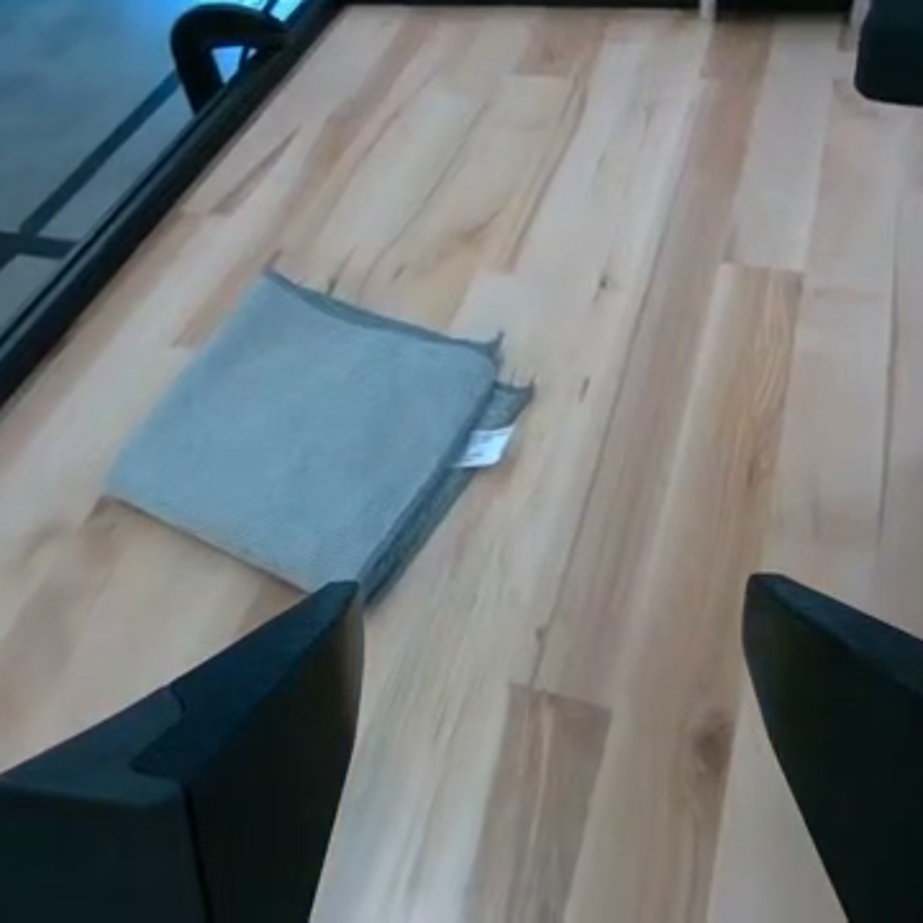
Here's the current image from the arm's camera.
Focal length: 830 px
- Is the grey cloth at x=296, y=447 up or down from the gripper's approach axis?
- Down
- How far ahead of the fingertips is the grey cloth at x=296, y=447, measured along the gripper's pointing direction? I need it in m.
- About 0.277 m
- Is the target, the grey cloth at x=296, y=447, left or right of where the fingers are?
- Left
